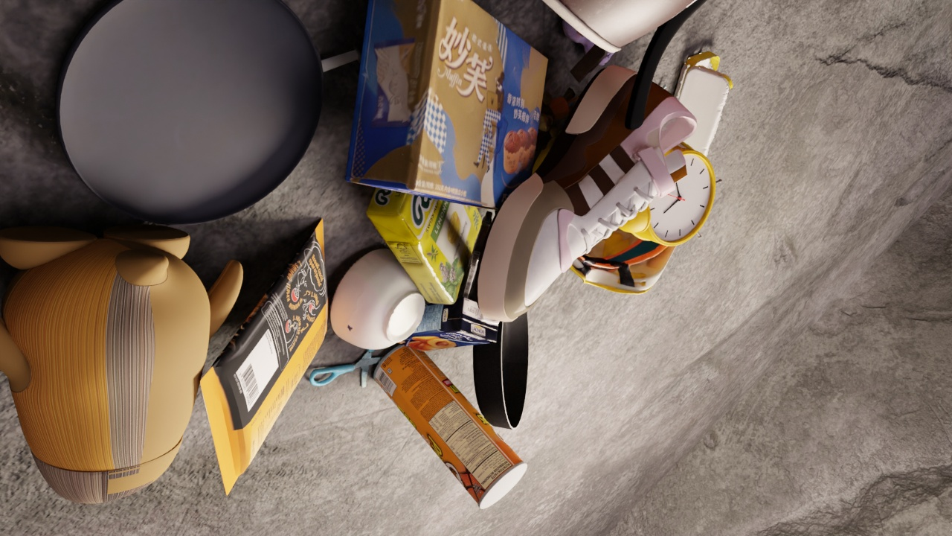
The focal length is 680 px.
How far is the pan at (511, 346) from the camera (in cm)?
87.5
